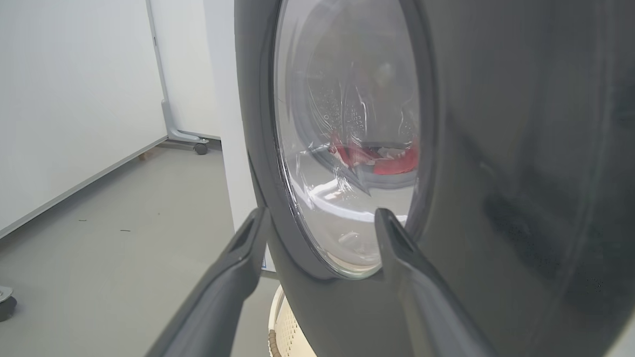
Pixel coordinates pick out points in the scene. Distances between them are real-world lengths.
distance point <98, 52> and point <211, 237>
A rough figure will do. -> 66 cm
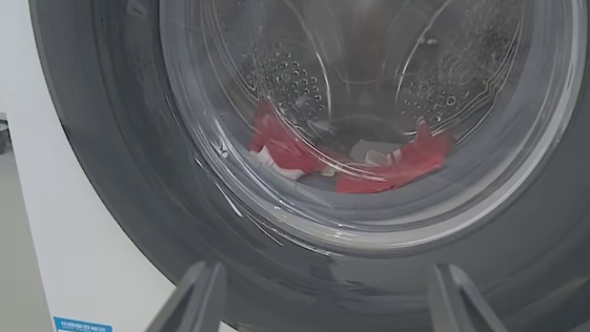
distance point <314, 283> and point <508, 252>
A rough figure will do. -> 15 cm
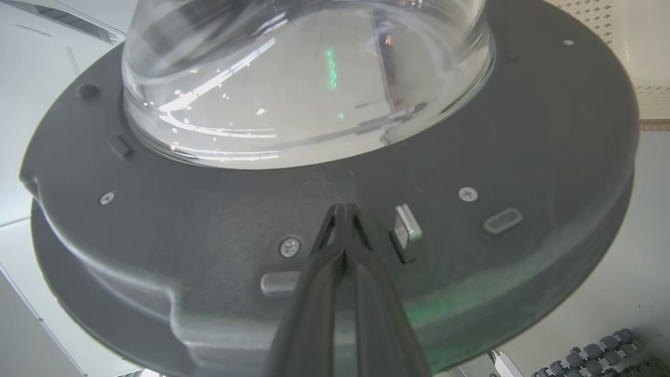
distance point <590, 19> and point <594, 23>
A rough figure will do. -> 1 cm
